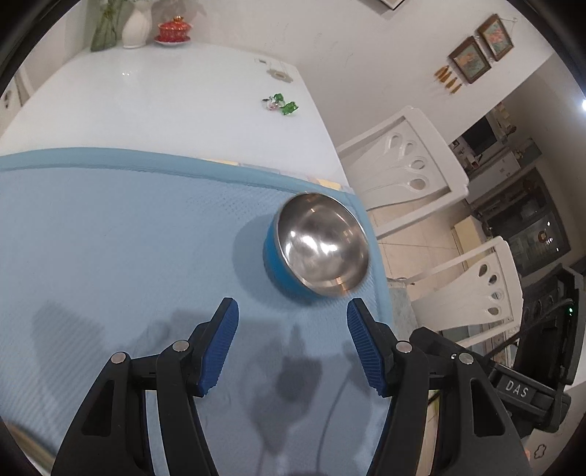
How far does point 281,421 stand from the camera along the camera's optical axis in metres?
0.180

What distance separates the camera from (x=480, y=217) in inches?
129.76

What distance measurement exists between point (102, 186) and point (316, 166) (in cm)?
34.4

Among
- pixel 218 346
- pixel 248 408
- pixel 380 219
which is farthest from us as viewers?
pixel 380 219

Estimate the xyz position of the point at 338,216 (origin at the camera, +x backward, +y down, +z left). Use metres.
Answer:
(-0.258, -0.032, -0.056)

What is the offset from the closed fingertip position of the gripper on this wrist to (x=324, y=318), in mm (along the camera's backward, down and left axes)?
(-126, 54, -41)

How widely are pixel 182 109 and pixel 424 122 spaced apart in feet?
2.118

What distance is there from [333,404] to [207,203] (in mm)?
279

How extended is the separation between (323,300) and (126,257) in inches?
8.91

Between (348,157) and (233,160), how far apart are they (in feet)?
1.815

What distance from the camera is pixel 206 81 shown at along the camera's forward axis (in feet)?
1.202

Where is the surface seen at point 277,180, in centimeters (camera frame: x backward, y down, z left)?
(-31.2, -9.0, 1.9)

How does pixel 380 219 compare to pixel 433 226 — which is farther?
pixel 433 226

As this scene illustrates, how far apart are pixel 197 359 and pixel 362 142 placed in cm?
78.4

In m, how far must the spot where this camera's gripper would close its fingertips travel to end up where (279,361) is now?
0.119

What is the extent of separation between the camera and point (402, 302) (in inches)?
31.54

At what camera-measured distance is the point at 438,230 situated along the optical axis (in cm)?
231.9

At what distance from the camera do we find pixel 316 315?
9.97 inches

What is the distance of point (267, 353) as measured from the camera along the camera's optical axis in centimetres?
20.9

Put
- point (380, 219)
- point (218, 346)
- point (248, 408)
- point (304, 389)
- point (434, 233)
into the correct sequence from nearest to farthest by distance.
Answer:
1. point (218, 346)
2. point (248, 408)
3. point (304, 389)
4. point (380, 219)
5. point (434, 233)

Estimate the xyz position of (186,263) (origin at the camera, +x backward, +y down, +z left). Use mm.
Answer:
(-210, 19, 104)

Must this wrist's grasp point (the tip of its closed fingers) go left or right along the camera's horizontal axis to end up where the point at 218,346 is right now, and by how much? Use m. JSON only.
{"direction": "left", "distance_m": 0.030}

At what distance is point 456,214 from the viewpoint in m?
3.077

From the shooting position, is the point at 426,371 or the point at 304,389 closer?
the point at 426,371

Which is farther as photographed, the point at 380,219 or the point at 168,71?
the point at 380,219

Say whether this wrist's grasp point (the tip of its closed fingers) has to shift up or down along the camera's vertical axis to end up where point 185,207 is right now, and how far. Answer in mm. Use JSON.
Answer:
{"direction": "up", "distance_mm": 75}

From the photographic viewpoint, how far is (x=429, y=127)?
50.8 centimetres
